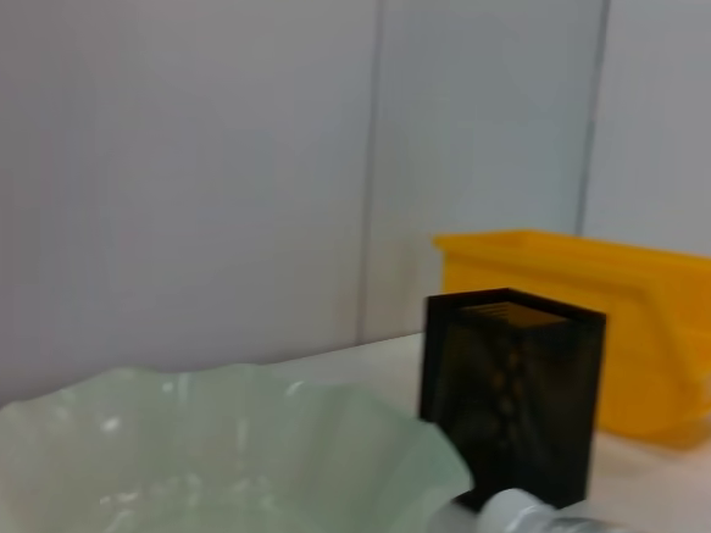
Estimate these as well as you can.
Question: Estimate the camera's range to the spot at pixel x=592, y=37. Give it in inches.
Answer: 36.4 inches

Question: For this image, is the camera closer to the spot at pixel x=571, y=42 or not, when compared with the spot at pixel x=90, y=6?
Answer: no

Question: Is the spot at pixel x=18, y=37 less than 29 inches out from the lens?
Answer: yes

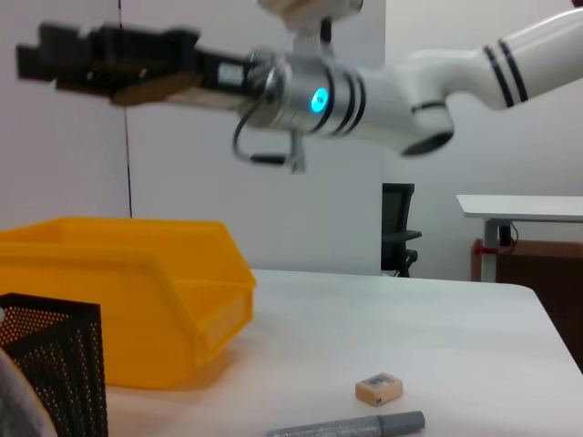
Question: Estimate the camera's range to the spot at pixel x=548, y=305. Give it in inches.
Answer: 88.0 inches

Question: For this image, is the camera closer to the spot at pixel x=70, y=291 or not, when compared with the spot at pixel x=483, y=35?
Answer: yes

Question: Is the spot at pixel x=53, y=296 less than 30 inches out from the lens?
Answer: yes

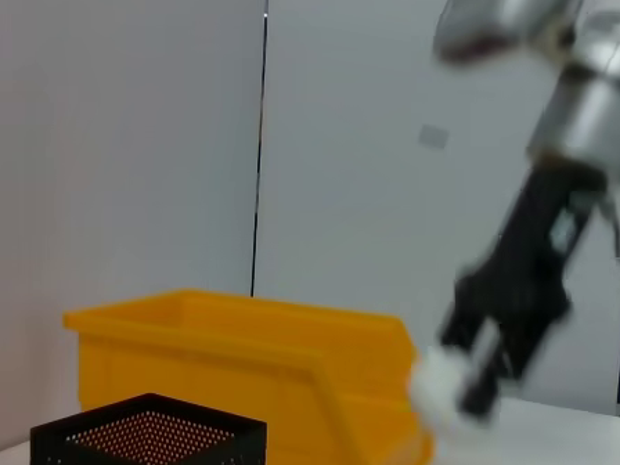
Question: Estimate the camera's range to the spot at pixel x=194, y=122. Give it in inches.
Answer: 32.7 inches

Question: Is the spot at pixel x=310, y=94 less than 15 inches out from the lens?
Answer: no

